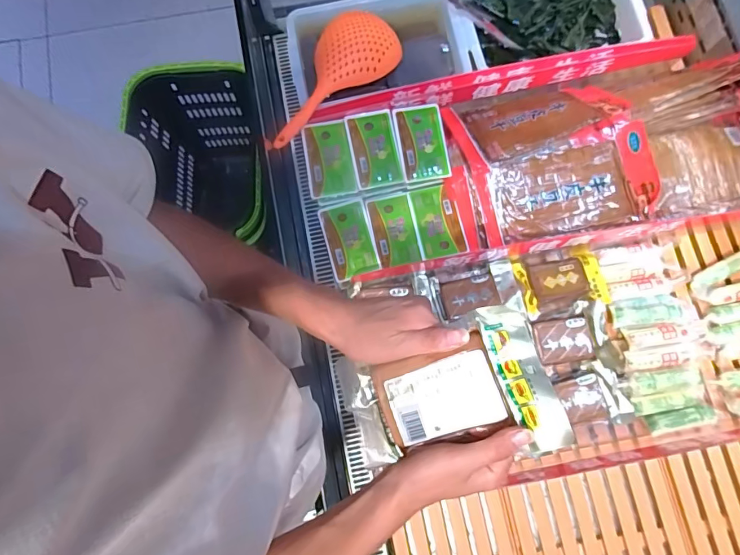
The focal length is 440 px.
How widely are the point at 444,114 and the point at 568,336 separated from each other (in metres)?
0.476

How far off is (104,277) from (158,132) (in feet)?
3.996

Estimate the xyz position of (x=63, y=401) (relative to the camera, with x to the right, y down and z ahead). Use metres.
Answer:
(-0.130, 0.053, 0.187)

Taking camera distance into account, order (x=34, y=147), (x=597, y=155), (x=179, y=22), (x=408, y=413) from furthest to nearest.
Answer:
(x=179, y=22)
(x=597, y=155)
(x=408, y=413)
(x=34, y=147)

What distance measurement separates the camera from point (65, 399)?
188 millimetres

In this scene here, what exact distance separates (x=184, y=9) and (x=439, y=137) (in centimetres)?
146.3

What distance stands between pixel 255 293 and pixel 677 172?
31.07 inches

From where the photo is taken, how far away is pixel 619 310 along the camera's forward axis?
0.799m

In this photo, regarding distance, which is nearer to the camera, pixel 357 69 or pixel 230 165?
pixel 357 69

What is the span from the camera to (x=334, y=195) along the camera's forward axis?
815mm

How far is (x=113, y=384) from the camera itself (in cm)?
21.5

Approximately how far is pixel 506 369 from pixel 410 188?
529 mm

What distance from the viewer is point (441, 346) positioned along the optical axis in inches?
14.78

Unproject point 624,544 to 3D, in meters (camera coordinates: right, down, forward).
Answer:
(0.460, 0.484, 0.795)

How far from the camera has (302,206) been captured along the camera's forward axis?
0.857 m

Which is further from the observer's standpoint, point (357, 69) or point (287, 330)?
point (357, 69)

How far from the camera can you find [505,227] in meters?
0.818

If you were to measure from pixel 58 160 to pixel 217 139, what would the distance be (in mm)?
1324

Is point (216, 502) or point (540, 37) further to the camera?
point (540, 37)

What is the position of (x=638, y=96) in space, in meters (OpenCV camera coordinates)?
(0.507, -0.341, 0.828)

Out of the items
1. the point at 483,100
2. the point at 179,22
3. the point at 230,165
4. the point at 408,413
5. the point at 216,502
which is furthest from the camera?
the point at 179,22

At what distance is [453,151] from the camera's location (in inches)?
32.41

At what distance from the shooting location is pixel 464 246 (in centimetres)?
81.5
